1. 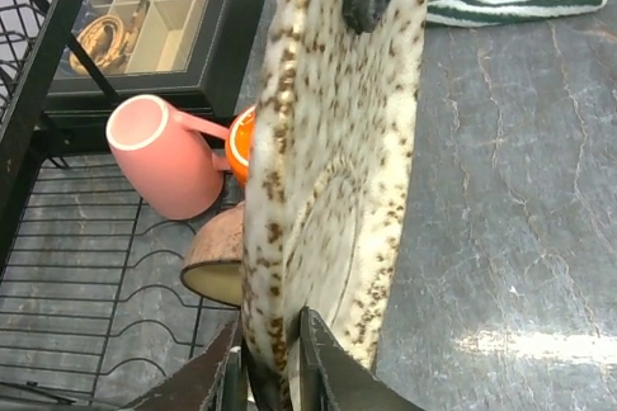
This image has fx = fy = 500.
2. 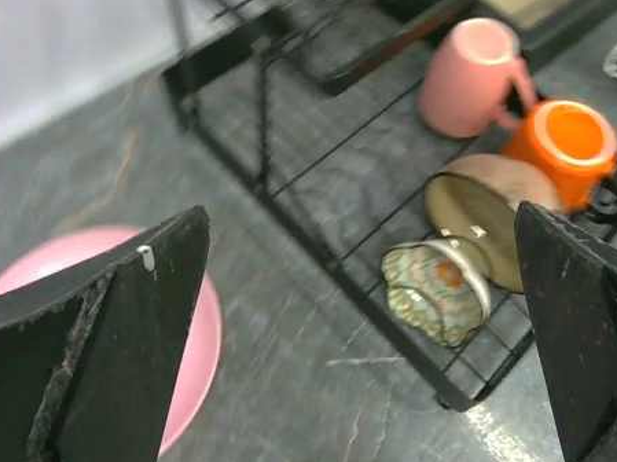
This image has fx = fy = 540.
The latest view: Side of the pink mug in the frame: right.
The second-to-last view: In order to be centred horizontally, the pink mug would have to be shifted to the right.
